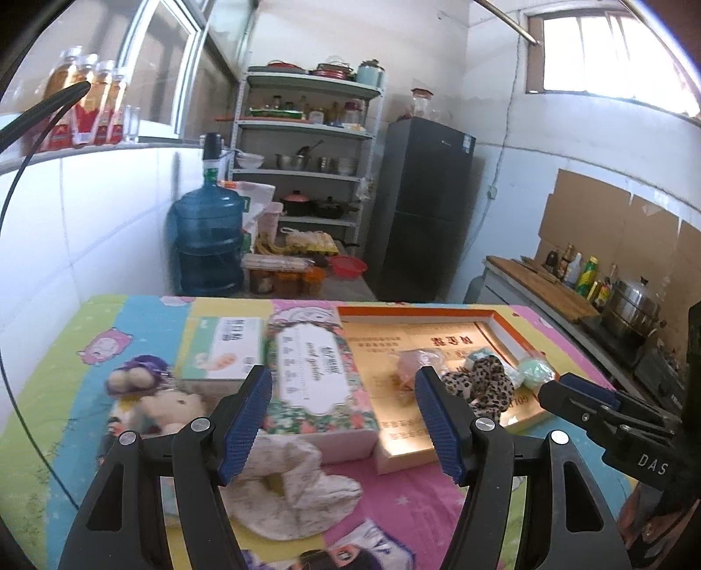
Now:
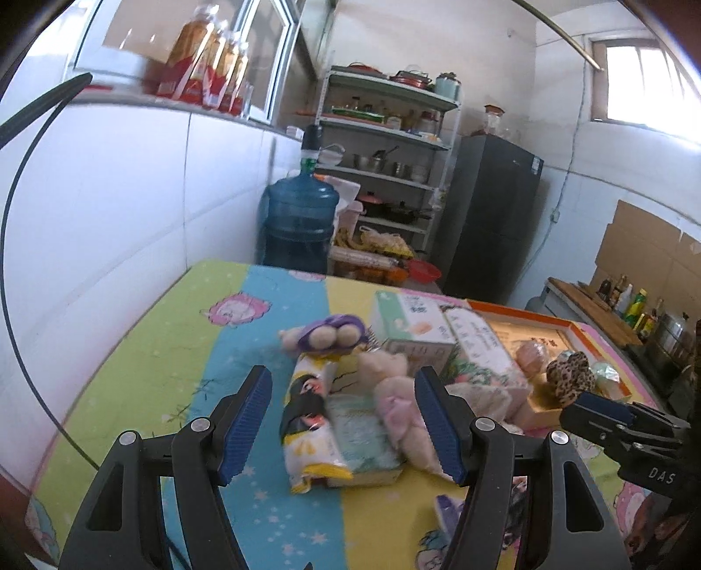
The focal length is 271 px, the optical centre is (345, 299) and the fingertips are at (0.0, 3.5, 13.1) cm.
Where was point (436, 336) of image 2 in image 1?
[232, 371]
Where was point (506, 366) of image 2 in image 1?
[337, 401]
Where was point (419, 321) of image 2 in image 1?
[224, 352]
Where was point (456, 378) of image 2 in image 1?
[263, 420]
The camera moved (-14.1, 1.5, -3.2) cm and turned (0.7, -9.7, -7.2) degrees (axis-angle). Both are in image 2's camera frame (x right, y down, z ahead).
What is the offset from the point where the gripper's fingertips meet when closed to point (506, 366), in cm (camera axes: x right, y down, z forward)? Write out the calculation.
In image 1: (337, 401)
Lens distortion: too large to triangulate
Depth ≈ 22.5 cm
Right of the camera ≈ 15.7 cm
Down from the camera ≈ 6.5 cm
From the fingertips = (right, down, depth) - fingertips = (15.7, 6.5, 22.5) - (0.0, 3.5, 13.1) = (15.7, 3.0, 9.4) cm
Between the fingers? no
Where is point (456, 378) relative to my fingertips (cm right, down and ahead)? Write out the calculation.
In image 1: (263, 420)
Lens distortion: too large to triangulate
Depth ≈ 22.4 cm
Right of the camera ≈ 10.0 cm
Down from the camera ≈ 7.1 cm
From the fingertips = (right, down, depth) - fingertips = (10.0, 7.1, 22.4) - (0.0, 3.5, 13.1) = (10.0, 3.6, 9.3) cm
Between the fingers? no
